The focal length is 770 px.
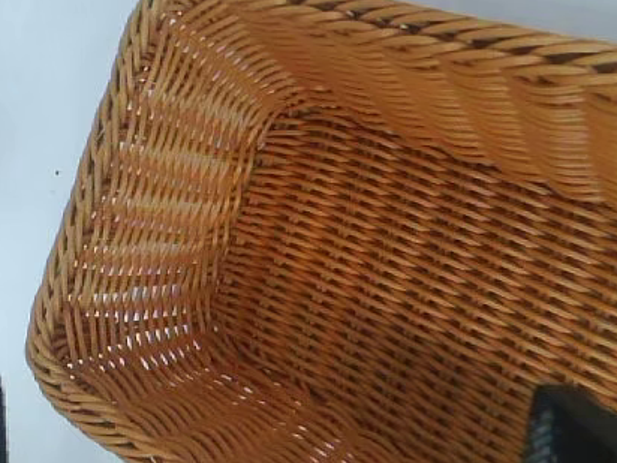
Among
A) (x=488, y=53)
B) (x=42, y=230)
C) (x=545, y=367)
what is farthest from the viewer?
(x=42, y=230)

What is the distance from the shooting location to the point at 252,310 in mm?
355

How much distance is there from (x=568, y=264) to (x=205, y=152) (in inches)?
6.26

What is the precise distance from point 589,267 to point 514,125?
0.06 meters

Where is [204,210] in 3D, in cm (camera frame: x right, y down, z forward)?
(-4.8, -1.0, 35.4)

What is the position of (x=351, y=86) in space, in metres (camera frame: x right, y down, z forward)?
(0.017, -0.058, 0.310)

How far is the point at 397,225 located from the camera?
324 mm

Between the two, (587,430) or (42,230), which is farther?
(42,230)

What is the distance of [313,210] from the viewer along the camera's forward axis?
341 millimetres

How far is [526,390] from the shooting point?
291 millimetres

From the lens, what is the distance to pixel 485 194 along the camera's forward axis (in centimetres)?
30.6

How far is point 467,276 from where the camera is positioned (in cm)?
30.5

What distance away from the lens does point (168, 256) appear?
35.2cm

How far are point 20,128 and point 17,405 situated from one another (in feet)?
0.53

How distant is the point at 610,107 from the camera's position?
8.63 inches

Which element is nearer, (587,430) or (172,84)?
(587,430)

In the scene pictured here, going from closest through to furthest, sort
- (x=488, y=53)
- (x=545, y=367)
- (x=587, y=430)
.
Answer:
1. (x=587, y=430)
2. (x=488, y=53)
3. (x=545, y=367)

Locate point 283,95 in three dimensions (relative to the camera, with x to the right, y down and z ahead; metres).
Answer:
(-0.011, -0.062, 0.350)

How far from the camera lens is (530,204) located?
11.68 inches

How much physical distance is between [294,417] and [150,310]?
0.08 meters

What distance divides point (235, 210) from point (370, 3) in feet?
0.44

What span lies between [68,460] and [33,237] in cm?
12.6

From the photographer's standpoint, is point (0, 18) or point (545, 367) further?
point (0, 18)
